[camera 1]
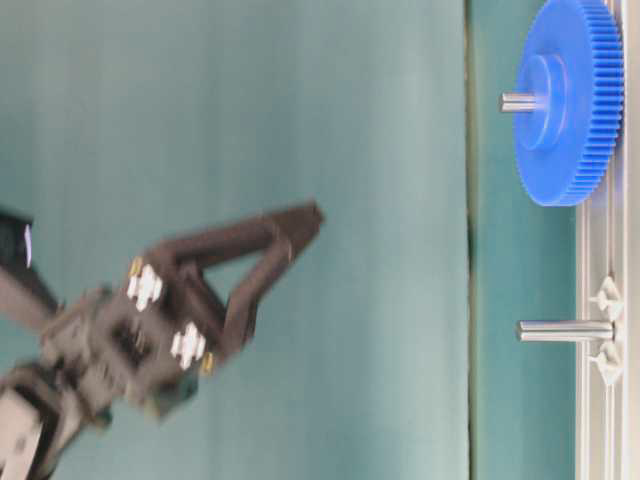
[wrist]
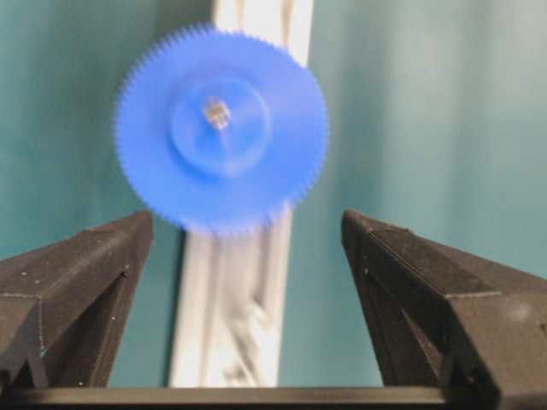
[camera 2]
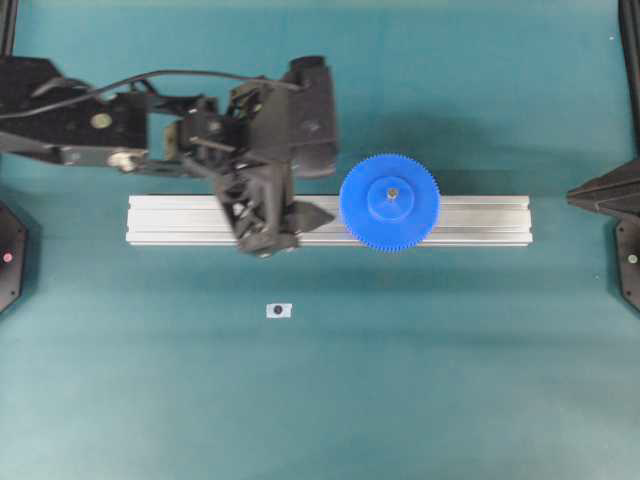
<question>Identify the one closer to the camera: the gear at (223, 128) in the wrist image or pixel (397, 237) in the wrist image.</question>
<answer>That would be pixel (397, 237) in the wrist image.</answer>
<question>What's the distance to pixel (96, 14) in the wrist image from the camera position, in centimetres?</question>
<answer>It's 35.0 cm away.</answer>
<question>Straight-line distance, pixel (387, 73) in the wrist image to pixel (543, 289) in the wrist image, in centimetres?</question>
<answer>Around 26.9 cm.</answer>
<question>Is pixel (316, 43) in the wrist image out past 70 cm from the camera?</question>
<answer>no</answer>
